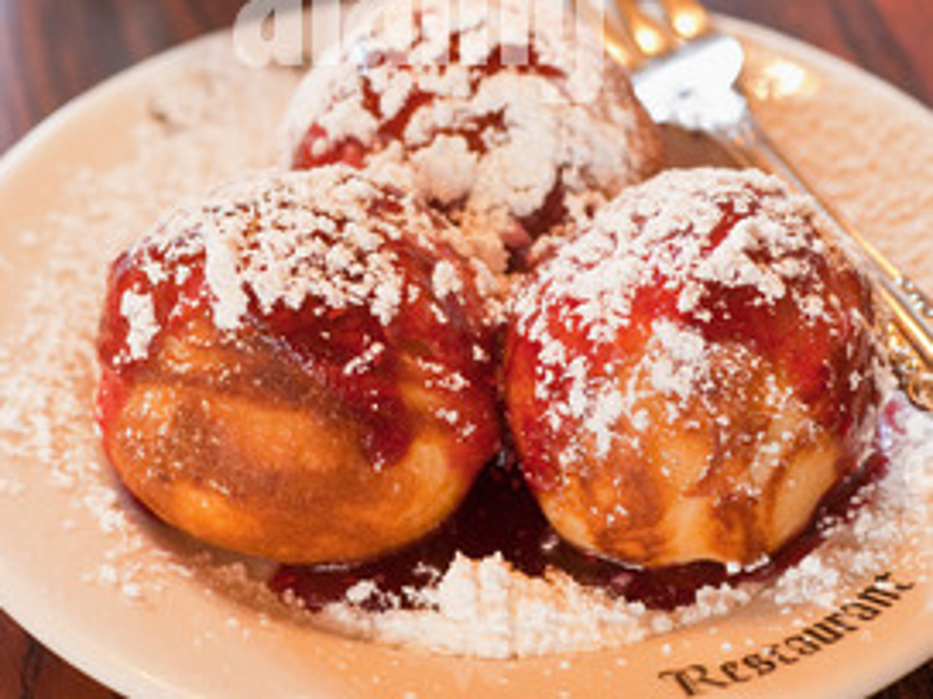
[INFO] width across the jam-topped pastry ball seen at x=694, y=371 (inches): 2
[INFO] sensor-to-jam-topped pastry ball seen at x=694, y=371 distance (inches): 18
